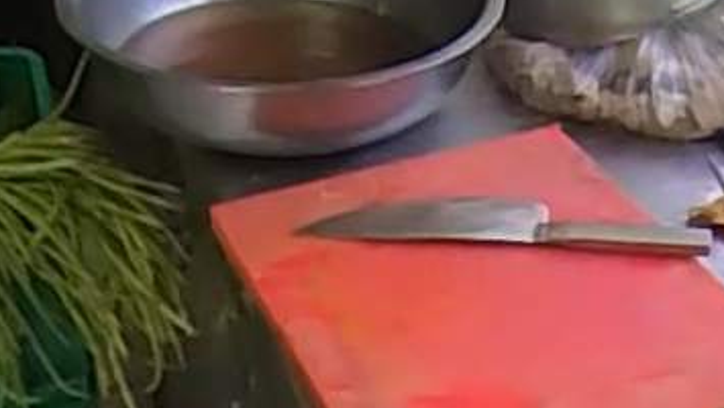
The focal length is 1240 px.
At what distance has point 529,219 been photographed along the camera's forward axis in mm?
1056

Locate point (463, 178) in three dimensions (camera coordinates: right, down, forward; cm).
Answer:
(9.2, -2.3, 111.7)

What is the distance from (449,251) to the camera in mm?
1051

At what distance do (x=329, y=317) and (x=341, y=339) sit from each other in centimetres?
2.9

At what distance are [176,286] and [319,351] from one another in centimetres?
47.1

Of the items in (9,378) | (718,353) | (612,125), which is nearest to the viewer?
(718,353)

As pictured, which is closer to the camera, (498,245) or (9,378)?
(498,245)

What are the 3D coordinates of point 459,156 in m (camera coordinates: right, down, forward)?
(0.090, -0.044, 1.136)

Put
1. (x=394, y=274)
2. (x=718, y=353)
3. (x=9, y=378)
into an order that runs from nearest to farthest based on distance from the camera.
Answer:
(x=718, y=353)
(x=394, y=274)
(x=9, y=378)

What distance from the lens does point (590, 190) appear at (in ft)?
3.671

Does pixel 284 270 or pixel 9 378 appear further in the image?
pixel 9 378

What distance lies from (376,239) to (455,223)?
71 mm

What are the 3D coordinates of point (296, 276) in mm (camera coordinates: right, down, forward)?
(-51, 58, 1003)

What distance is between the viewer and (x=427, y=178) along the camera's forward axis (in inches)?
44.27

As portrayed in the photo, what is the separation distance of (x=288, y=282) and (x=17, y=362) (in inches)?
19.09

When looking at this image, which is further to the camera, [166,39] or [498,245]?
[166,39]

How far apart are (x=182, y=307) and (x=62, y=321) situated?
4.79 inches

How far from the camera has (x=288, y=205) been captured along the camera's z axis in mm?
1116

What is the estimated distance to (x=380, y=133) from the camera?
1.185m

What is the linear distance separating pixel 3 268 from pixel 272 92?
14.73 inches

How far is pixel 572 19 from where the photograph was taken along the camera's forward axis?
4.426 ft

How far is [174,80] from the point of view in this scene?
3.684 feet

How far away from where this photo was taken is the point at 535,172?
1120 millimetres
